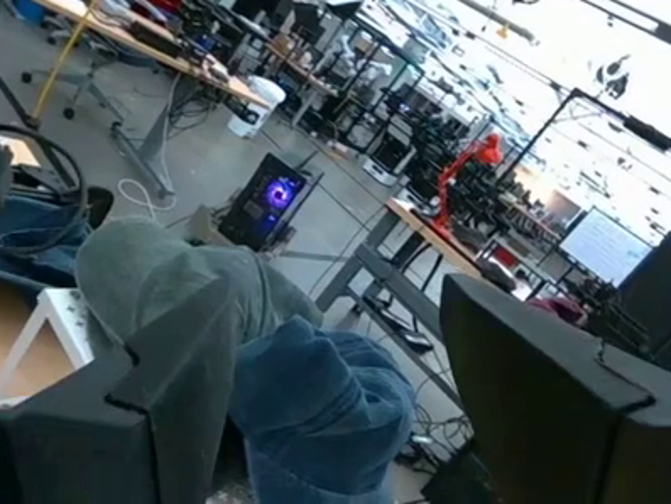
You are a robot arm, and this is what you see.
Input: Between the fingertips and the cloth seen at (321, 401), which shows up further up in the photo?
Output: the fingertips
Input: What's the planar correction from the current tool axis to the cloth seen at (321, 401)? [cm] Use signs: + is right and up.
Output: 1.2, -17.6
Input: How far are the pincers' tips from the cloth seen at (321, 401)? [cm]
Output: 24.8
